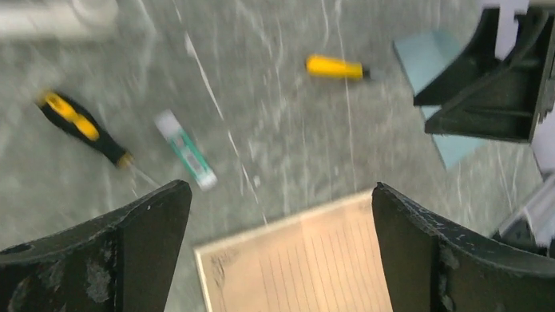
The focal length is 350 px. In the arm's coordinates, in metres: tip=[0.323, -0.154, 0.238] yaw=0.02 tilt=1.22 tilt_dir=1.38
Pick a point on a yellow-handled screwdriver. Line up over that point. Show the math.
Yellow-handled screwdriver: at (67, 115)
Where the gripper would land: (175, 217)
Gap right in the picture ≈ -0.100 m
Gap up in the picture ≈ 0.076 m
Picture right, in the arm's axes = (cos(yaw), sin(yaw)) = (cos(0.02), sin(0.02)) = (1.000, 0.020)
Picture up, in the arm's axes = (-sin(yaw), cos(yaw)) = (-0.020, 1.000)
Move = gap right · picture right + gap up · picture up = -0.100 · (1.000, 0.020) + 0.076 · (-0.020, 1.000) = (-0.102, 0.074) m
Goal = tip + move = (0.323, -0.154) + (-0.102, 0.074) = (0.221, -0.080) m
Length of the move = √((-0.102)² + 0.074²) = 0.126 m
Lined up already (within 0.02 m)? 0.126 ≥ 0.02, so no
